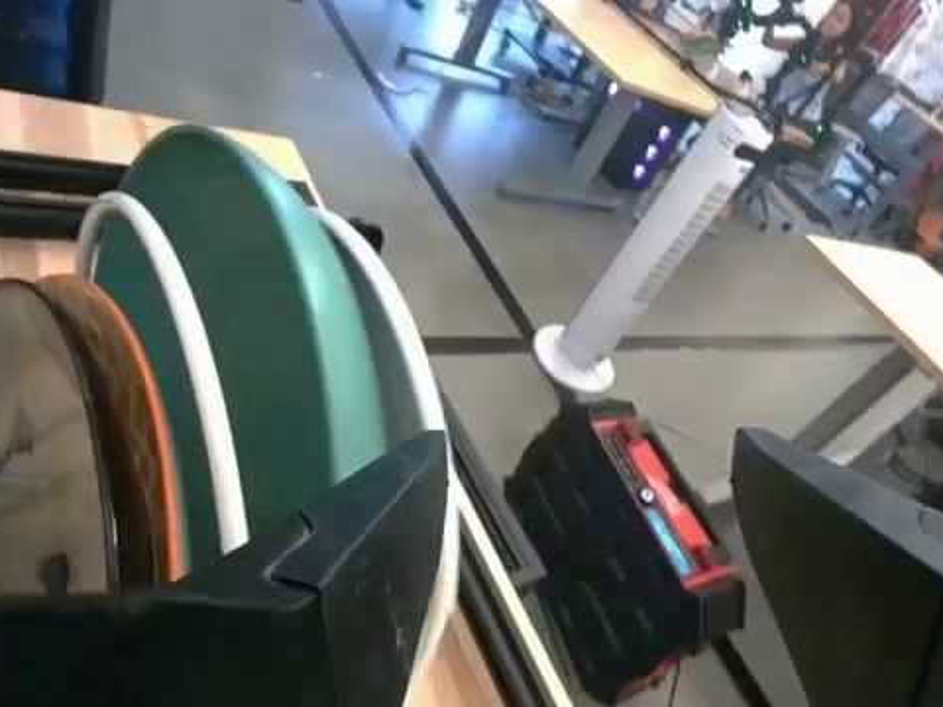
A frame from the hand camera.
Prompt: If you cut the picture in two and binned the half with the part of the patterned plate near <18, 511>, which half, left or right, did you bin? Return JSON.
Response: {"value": "left"}

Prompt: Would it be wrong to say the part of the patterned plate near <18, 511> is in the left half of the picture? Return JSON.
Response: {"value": "no"}

